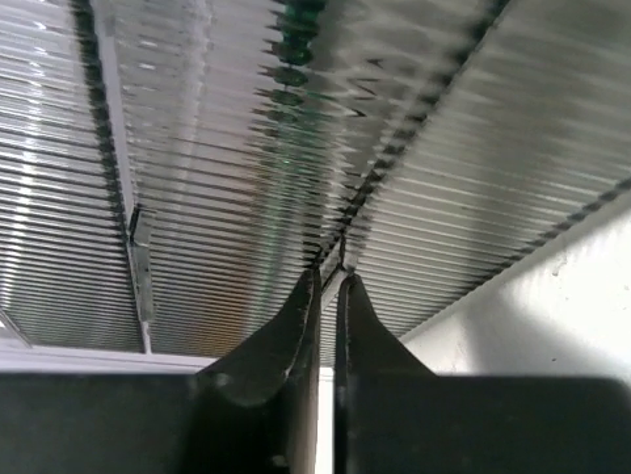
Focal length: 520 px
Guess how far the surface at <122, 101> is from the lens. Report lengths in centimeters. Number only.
9.3
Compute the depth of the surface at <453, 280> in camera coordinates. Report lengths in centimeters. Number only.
16.0
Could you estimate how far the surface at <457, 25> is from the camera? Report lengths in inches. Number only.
2.8
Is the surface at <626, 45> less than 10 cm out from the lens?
yes
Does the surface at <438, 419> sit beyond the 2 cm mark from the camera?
yes
